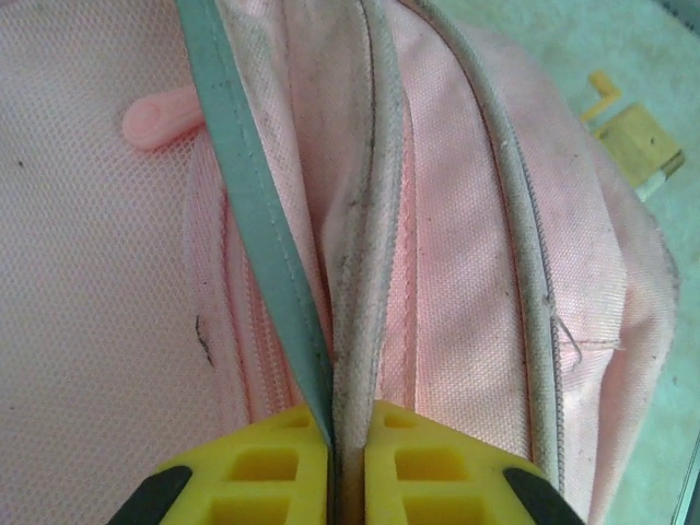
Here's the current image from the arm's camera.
Operator: what depth is point (378, 173) at
(Unit: mm) Answer in a sentence.
Robot: I'd say 86 mm.
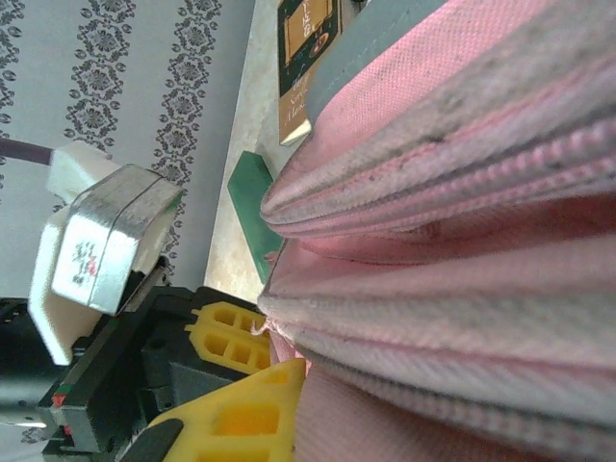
Operator: what depth is point (485, 375) at
(Unit: mm) Answer in a sentence.
Robot: I'd say 45 mm.
